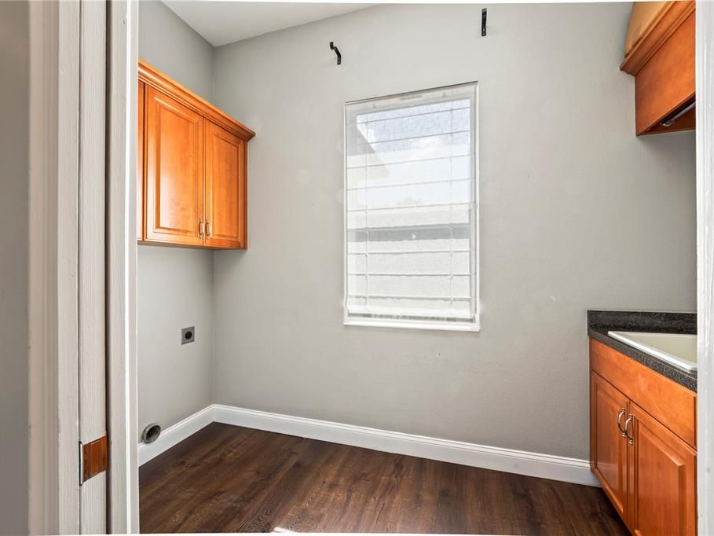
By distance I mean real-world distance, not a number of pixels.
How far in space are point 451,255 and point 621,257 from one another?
90 cm

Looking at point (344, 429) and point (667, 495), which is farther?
point (344, 429)

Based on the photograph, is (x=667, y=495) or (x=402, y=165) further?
(x=402, y=165)

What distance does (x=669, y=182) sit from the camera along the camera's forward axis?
1.79 meters

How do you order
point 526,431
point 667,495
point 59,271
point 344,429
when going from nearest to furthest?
point 59,271, point 667,495, point 526,431, point 344,429

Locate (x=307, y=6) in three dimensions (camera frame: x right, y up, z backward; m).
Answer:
(-0.32, 1.71, -2.29)

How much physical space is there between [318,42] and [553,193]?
1.87m

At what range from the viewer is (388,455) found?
221cm

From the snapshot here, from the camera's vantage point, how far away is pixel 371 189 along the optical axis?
2350 mm

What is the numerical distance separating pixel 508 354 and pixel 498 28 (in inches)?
76.1

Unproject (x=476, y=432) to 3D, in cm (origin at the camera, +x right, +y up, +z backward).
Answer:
(72, -99, -209)

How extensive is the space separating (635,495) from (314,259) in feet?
6.69

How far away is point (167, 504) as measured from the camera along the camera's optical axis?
69.8 inches

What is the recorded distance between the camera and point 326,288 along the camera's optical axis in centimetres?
245

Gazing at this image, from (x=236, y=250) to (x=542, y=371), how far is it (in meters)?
2.22

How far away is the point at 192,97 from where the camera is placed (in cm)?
208

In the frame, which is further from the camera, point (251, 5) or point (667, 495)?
point (251, 5)

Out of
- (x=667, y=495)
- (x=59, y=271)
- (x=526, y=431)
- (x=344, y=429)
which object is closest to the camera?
(x=59, y=271)

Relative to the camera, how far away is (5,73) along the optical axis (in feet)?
1.65

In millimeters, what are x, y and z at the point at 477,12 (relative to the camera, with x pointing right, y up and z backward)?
(729, 1535, -2080)

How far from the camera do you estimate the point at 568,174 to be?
1.94m

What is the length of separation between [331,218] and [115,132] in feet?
6.12

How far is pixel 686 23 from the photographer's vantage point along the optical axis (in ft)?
4.42
